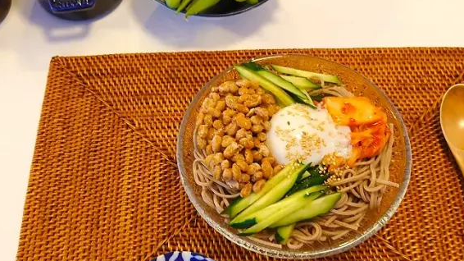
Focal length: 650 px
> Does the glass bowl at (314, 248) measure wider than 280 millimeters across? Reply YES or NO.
NO
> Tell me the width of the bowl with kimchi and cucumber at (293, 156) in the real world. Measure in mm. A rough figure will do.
172 millimeters
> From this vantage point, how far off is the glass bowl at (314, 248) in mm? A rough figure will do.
452 millimeters
